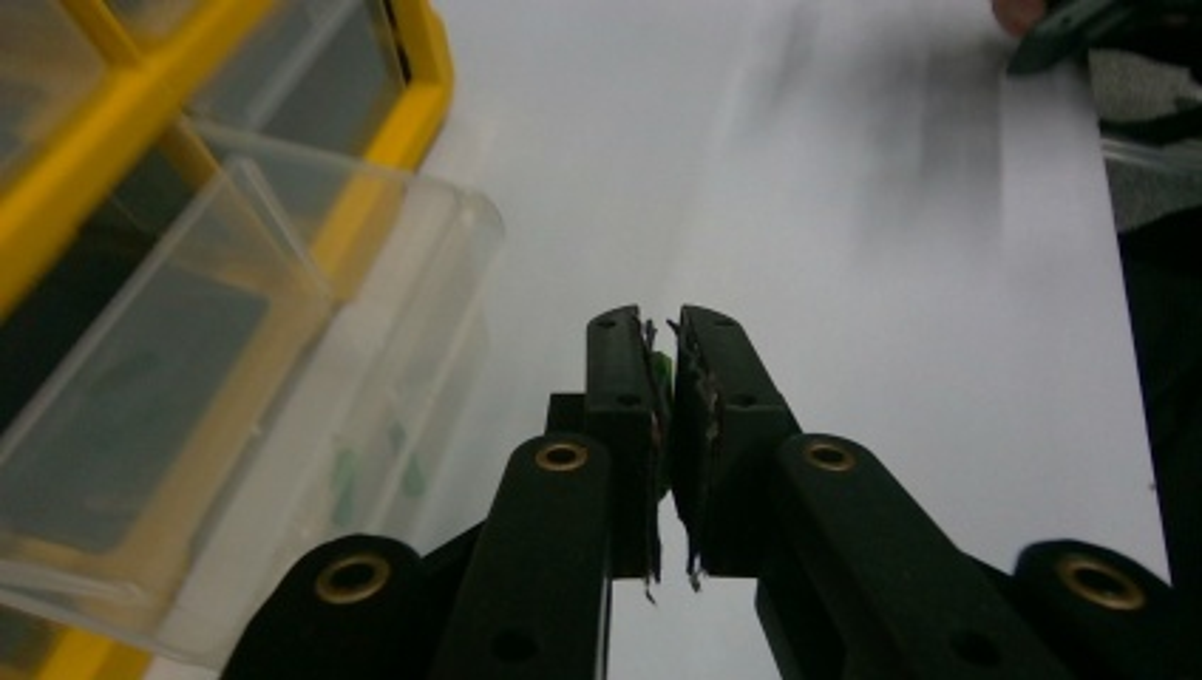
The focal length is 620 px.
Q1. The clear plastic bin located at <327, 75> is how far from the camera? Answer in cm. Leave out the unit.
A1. 22.6

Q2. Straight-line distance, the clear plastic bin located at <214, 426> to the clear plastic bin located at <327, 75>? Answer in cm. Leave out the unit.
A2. 13.1

